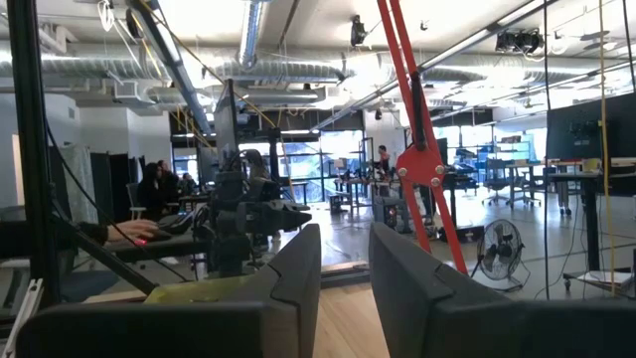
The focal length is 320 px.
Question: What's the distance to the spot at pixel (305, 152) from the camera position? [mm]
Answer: approximately 5577 millimetres

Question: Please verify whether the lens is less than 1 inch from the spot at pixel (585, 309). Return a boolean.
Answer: false

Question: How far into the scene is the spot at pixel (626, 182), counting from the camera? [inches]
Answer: approximately 84.3 inches

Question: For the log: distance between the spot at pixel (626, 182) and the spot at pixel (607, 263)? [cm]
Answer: approximately 116.7 centimetres

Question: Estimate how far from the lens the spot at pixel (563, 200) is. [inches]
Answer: approximately 198.0 inches

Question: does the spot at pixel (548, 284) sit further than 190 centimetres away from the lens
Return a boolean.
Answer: true

